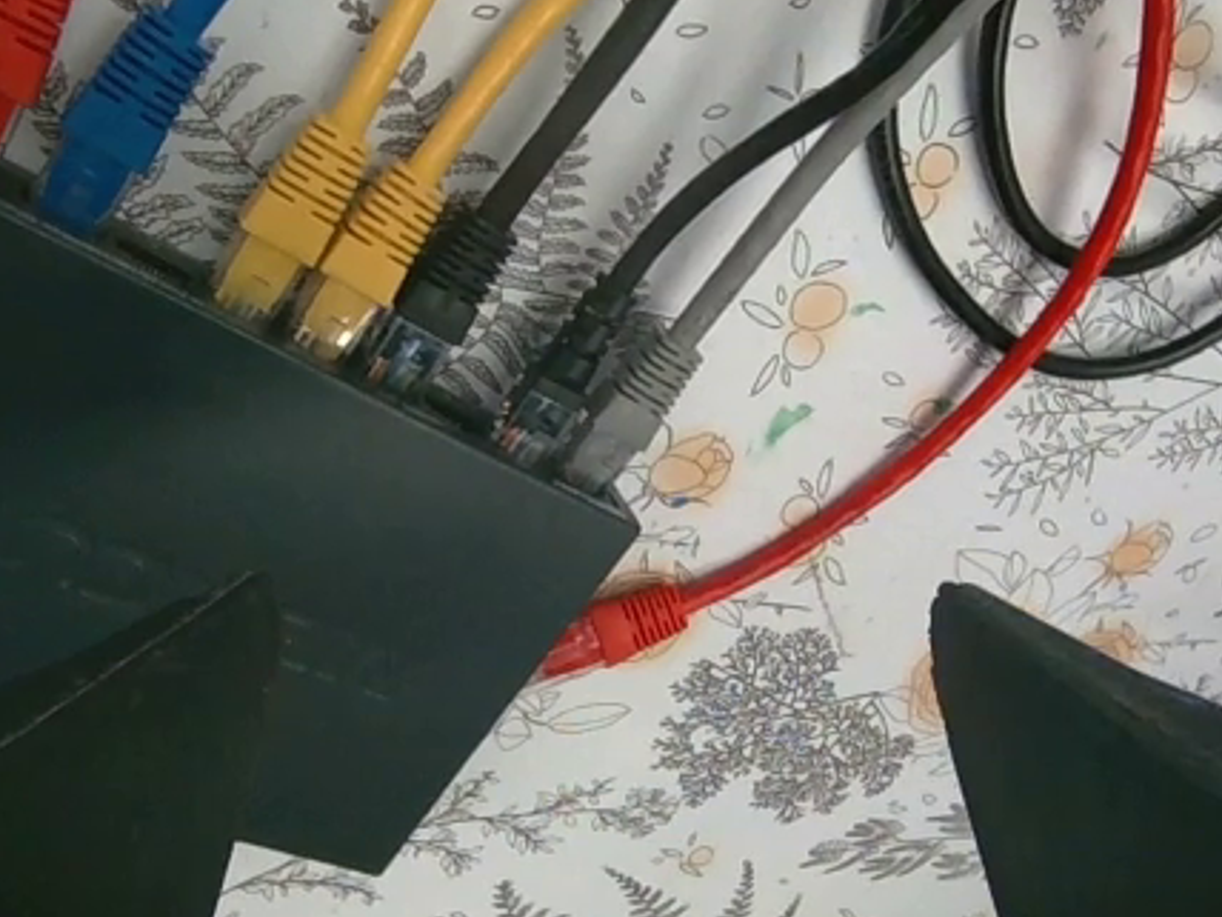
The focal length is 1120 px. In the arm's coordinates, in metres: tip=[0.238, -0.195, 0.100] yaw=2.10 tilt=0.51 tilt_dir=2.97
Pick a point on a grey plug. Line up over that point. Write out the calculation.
Grey plug: pixel (638, 381)
Spot straight below the gripper: (466, 382)
Offset right in the picture ≈ 0.029 m
Offset up in the picture ≈ 0.003 m
Picture right, in the arm's axes = (cos(yaw), sin(yaw)) = (cos(2.10), sin(2.10)) = (-0.505, 0.863)
Picture up, in the arm's axes = (-sin(yaw), cos(yaw)) = (-0.863, -0.505)
Move = offset right × picture right + offset up × picture up = 0.029 × (-0.505, 0.863) + 0.003 × (-0.863, -0.505) = (-0.017, 0.024) m
New position = tip + move = (0.238, -0.195) + (-0.017, 0.024) = (0.221, -0.171) m
Distance to move = √((-0.017)² + 0.024²) = 0.029 m
Already lined up (within 0.02 m)? 0.029 ≥ 0.02, so no
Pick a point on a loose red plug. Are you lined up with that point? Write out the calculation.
Loose red plug: pixel (632, 621)
Spot straight below the gripper: (466, 382)
Offset right in the picture ≈ 0.033 m
Offset up in the picture ≈ -0.061 m
Picture right, in the arm's axes = (cos(yaw), sin(yaw)) = (cos(2.10), sin(2.10)) = (-0.505, 0.863)
Picture up, in the arm's axes = (-sin(yaw), cos(yaw)) = (-0.863, -0.505)
Move = offset right × picture right + offset up × picture up = 0.033 × (-0.505, 0.863) + (-0.061) × (-0.863, -0.505) = (0.036, 0.059) m
New position = tip + move = (0.238, -0.195) + (0.036, 0.059) = (0.274, -0.136) m
Distance to move = √(0.036² + 0.059²) = 0.069 m
Lined up (within 0.02 m)? 0.069 ≥ 0.02, so no
